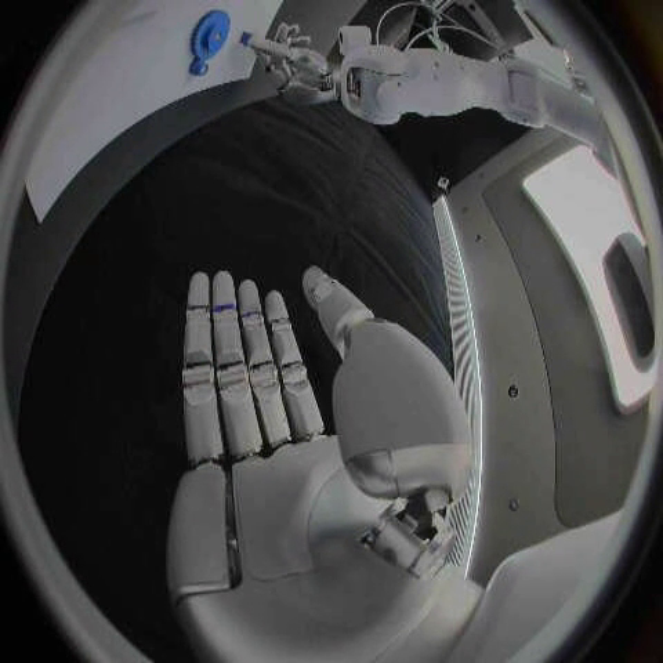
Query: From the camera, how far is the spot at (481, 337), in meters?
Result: That's 1.191 m.
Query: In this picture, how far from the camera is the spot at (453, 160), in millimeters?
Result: The depth is 1615 mm.
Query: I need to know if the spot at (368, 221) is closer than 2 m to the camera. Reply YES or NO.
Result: YES
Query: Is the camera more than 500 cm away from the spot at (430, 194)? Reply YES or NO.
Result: NO
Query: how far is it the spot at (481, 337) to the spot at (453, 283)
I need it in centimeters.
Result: Best guess: 54.2 cm.
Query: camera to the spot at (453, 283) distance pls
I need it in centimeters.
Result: Somewhere near 154.5 cm.
